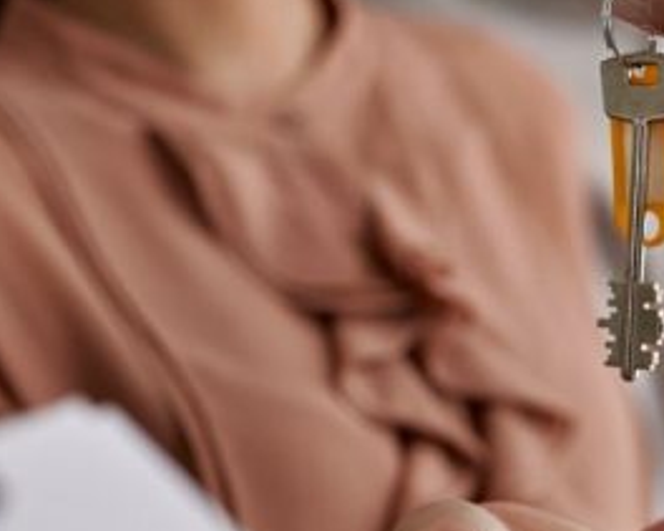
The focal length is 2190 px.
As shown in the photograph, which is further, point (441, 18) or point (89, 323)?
point (441, 18)

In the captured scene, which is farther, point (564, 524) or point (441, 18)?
point (441, 18)

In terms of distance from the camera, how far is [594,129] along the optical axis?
1142 mm

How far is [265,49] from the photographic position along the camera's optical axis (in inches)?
38.4

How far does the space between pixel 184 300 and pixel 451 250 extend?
0.13m

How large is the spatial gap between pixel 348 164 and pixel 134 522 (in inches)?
19.5

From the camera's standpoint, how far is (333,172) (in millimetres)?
925

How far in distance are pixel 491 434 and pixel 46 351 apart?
0.57 ft

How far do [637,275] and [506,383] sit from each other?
207 millimetres

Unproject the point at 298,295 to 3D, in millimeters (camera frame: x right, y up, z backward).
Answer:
(-13, -12, -873)

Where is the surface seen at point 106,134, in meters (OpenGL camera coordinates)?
(-0.09, 0.05, -0.90)

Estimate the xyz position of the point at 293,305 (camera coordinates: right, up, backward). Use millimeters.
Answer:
(-15, -16, -872)

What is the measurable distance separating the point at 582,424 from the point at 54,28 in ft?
0.93

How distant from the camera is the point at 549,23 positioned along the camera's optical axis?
1230 mm

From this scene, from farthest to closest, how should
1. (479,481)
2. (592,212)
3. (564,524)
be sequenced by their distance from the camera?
(592,212) → (479,481) → (564,524)

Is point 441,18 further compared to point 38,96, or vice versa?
point 441,18

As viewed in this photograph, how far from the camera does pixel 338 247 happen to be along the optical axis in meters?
0.90

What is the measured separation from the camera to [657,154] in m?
0.67

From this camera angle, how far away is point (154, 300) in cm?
86

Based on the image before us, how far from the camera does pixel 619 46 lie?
2.21 feet

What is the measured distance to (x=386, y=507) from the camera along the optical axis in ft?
2.67

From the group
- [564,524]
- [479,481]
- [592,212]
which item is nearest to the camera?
[564,524]

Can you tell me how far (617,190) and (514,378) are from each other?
207 mm
